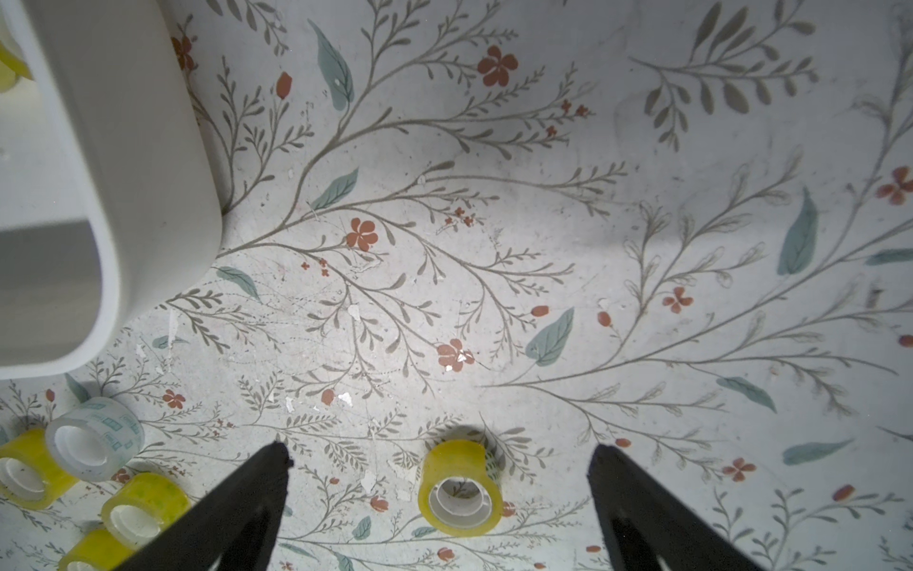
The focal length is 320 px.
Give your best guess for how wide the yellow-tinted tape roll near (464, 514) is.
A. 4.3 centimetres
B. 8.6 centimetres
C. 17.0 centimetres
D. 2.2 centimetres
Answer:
A
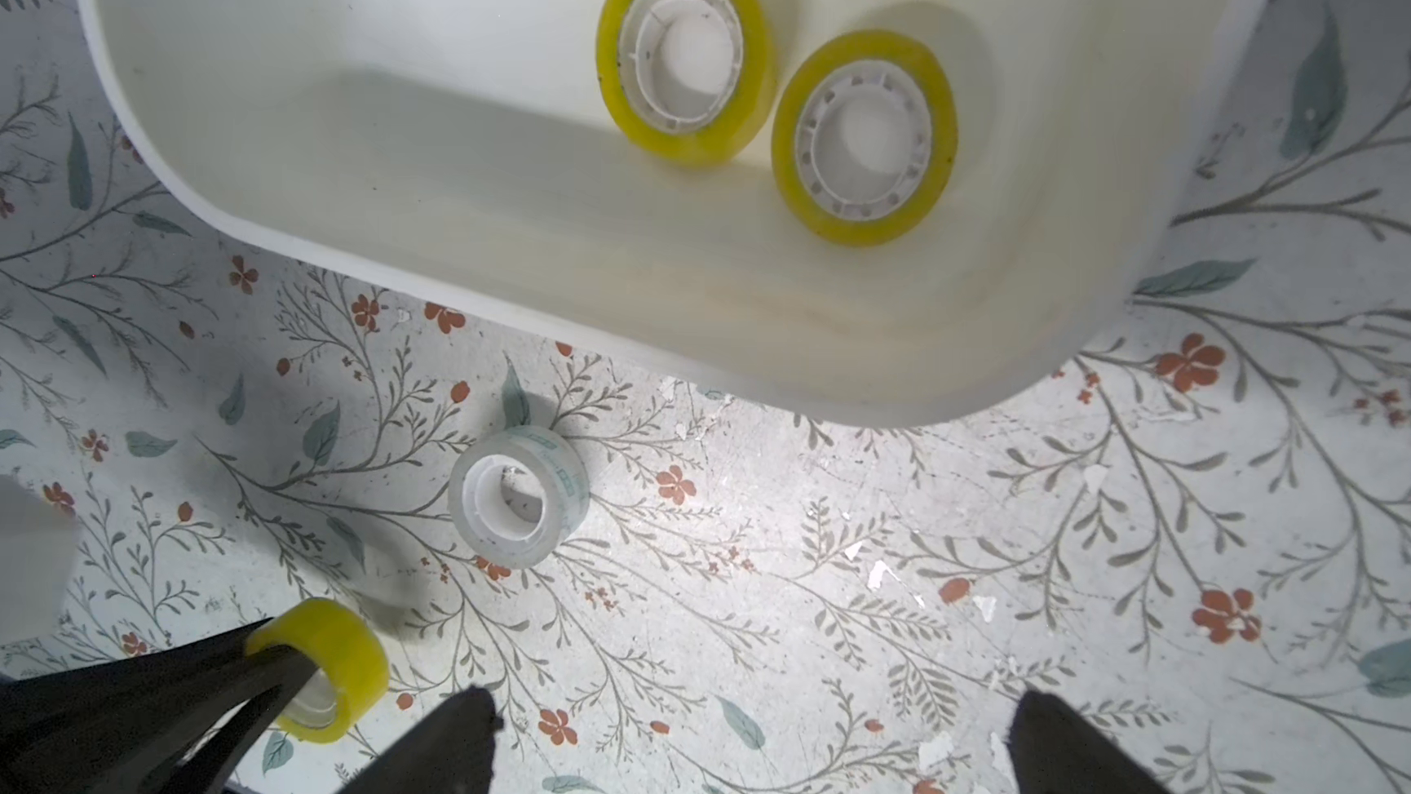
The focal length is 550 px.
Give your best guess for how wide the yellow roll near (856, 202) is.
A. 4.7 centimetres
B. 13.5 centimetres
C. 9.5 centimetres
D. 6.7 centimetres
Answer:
A
